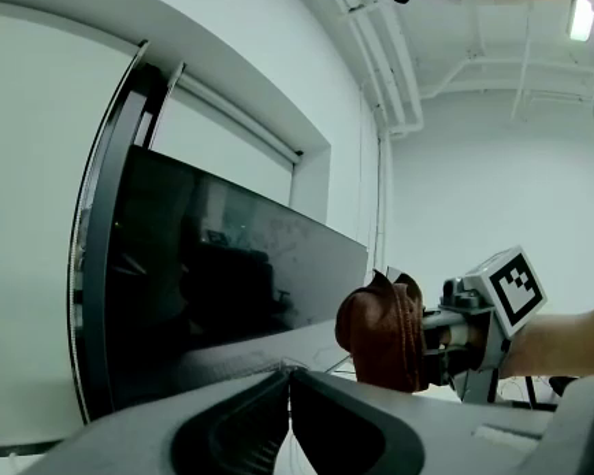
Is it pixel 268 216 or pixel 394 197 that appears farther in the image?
pixel 394 197

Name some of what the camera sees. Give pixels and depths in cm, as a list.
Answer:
- cloth (388, 330): 15.6 cm
- monitor (210, 293): 21.6 cm

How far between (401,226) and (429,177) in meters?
0.608

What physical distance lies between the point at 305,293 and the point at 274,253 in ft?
0.372

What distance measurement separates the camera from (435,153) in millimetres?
1960

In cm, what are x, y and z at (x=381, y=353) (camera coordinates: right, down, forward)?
(7.5, 9.9, 15.4)

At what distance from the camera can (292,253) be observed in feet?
1.086

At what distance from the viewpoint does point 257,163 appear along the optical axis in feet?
2.968

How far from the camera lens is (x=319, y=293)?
402mm

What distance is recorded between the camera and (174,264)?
18.4cm

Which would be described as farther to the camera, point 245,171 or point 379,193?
point 379,193

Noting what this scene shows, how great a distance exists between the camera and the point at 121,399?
0.125 meters

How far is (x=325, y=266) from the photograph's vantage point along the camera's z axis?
41.7 cm

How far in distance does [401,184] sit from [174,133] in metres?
2.140

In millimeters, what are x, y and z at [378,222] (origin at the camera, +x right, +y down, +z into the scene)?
(773, -156, 1917)

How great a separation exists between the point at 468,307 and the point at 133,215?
32.3 centimetres

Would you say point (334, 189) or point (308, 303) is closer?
point (308, 303)

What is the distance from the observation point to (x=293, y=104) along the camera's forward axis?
78.3 cm
